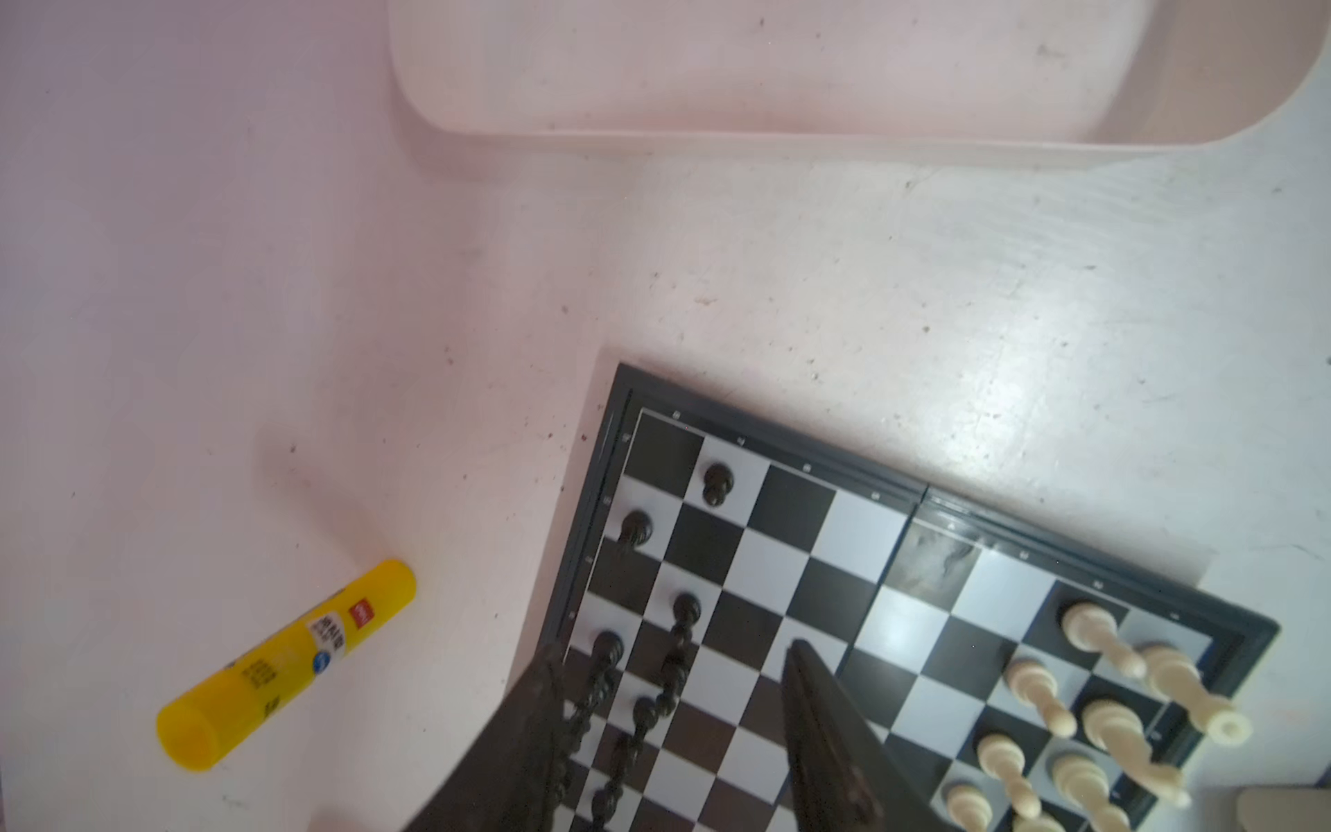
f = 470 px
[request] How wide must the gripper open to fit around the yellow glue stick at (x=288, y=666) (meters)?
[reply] approximately 0.024 meters
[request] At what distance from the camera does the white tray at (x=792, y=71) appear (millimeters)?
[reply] approximately 174 millimeters
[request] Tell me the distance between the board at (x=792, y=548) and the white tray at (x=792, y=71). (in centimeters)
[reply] approximately 17.1 centimeters
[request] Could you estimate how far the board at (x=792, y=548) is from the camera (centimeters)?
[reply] approximately 18.7 centimeters
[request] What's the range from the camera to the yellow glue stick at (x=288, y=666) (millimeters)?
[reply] approximately 182 millimeters
